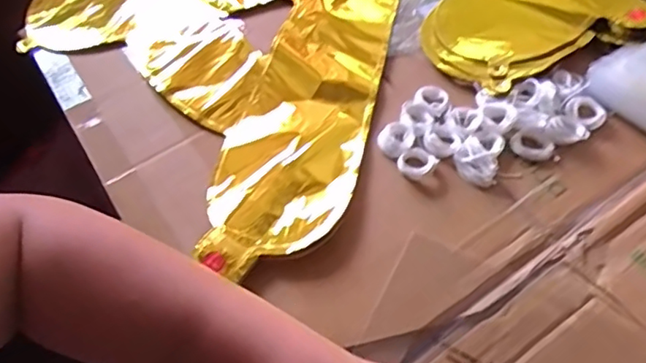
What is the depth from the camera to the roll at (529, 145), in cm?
45.1
